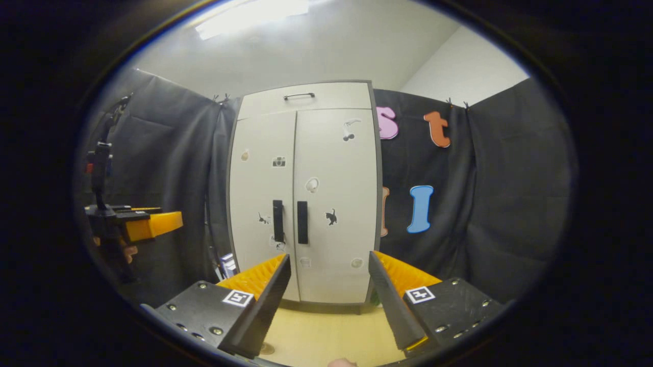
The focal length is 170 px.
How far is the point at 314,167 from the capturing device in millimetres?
511

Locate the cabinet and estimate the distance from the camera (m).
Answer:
(337, 153), 0.506 m

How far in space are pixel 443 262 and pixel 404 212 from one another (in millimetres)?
593

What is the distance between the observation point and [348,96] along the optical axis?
55.2 centimetres

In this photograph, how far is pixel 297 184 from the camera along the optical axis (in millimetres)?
515

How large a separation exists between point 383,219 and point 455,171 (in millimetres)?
620

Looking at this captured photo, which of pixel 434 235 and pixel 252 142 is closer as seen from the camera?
pixel 252 142

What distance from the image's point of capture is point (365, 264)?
19.03 inches

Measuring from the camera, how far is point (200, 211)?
0.924 meters

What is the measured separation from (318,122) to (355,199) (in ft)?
1.031

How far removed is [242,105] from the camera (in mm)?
591

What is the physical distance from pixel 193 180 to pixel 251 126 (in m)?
0.748

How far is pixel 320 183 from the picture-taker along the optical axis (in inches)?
19.79

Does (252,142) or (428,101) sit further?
(428,101)

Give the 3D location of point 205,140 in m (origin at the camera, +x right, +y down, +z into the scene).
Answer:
(-0.929, -0.407, 0.954)

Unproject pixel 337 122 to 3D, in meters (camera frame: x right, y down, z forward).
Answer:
(0.035, -0.250, 0.512)

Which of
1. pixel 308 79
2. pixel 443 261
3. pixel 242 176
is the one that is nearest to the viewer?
pixel 242 176

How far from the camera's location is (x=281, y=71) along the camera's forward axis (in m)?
1.673
